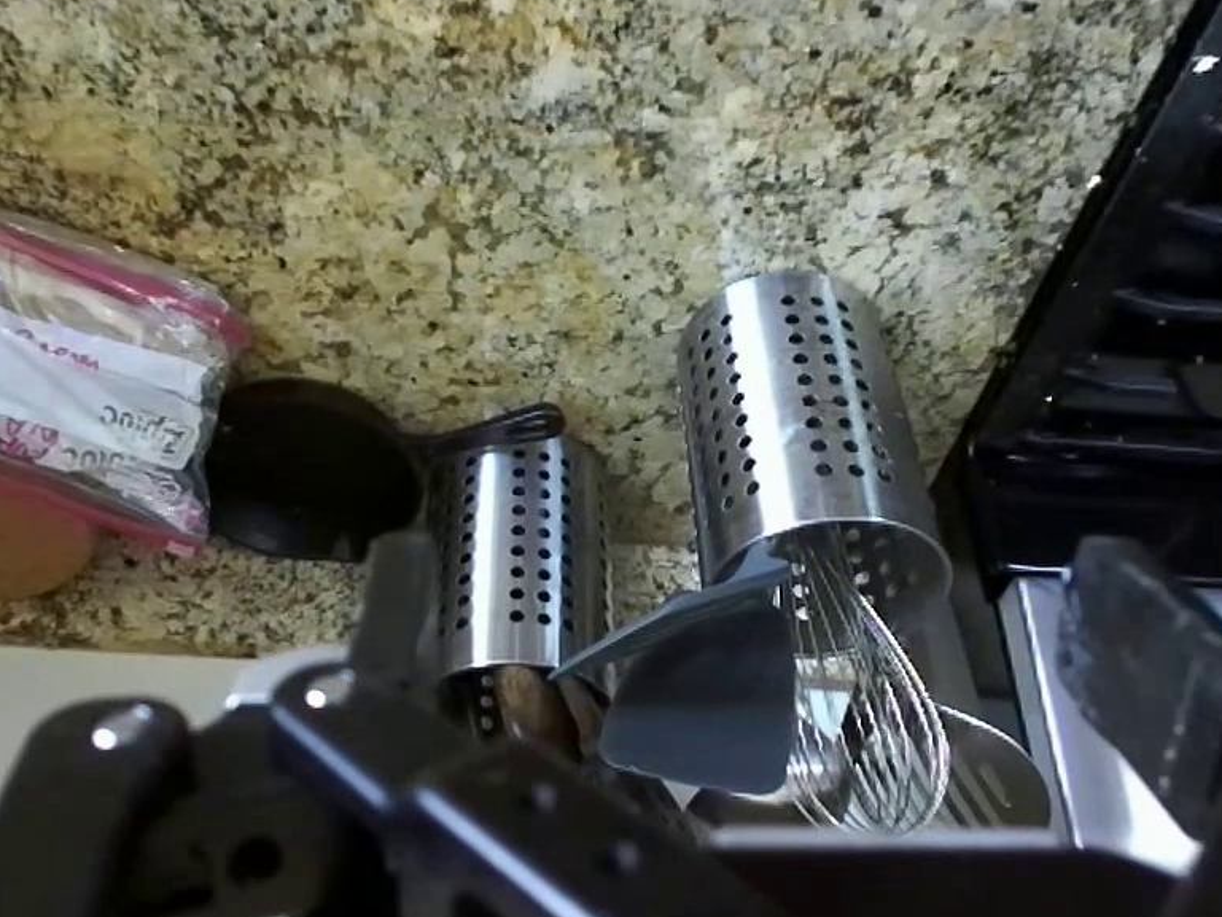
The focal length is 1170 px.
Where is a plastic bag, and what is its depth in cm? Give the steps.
Pixel: (46, 360)
Edge pixels: (1, 483), (78, 235)
Span in the image = √((78 - 1)² + (483 - 235)²) = 260 px
Physical span ≈ 13.9 cm
Distance from the camera = focal length × physical span / span in the image = 1170 × 13.9 / 260 = 62.5 cm
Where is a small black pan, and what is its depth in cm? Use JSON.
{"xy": [315, 468], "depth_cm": 74.1}
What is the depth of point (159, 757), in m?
0.104
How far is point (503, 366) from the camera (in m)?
0.709
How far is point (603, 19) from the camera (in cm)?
54.1
